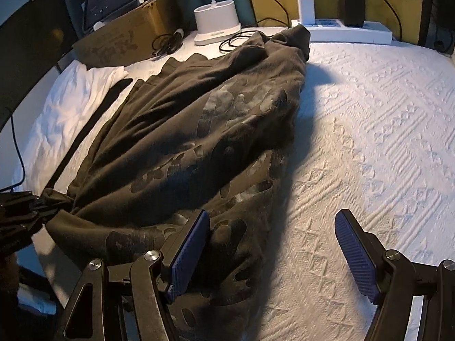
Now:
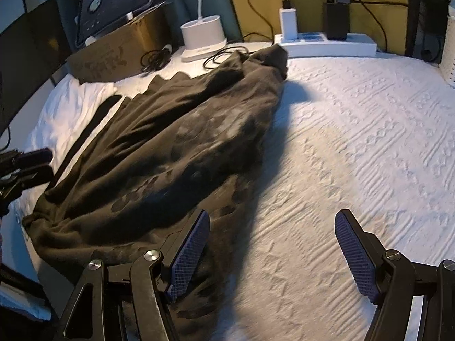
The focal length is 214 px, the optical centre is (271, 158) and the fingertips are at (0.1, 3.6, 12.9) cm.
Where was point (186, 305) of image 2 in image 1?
[222, 291]
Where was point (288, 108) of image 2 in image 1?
[313, 89]
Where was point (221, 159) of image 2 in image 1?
[255, 134]
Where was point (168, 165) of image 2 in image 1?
[194, 142]
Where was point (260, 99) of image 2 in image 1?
[289, 76]
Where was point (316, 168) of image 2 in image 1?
[348, 146]
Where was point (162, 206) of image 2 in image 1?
[190, 184]
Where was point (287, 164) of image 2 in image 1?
[318, 142]
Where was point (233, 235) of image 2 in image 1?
[270, 213]
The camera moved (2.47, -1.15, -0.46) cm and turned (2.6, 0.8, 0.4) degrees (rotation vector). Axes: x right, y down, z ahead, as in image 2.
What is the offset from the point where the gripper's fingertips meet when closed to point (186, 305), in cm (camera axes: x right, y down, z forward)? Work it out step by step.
In image 1: (222, 291)
Lens distortion: too large to triangulate
Depth by eye ≈ 10.6 cm
Right of the camera ≈ -5.5 cm
Down from the camera ≈ 9.6 cm
Offset = (right, down, depth) − fingertips = (-5.5, 9.6, 10.6) − (0.1, 3.6, 12.9) = (-5.6, 6.0, -2.3) cm
Between the fingers? no
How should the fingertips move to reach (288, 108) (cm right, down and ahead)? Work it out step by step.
In image 1: (313, 89)
Lens distortion: too large to triangulate
Depth by eye ≈ 24.4 cm
Right of the camera = (x − centre x) × depth ÷ focal length = (288 − 271) × 24.4 ÷ 214 = 1.9 cm
Down from the camera = (y − centre y) × depth ÷ focal length = (108 − 158) × 24.4 ÷ 214 = -5.7 cm
Offset = (right, down, depth) − fingertips = (1.9, -5.7, 24.4) − (0.1, 3.6, 12.9) = (1.8, -9.3, 11.5) cm
Between the fingers? no
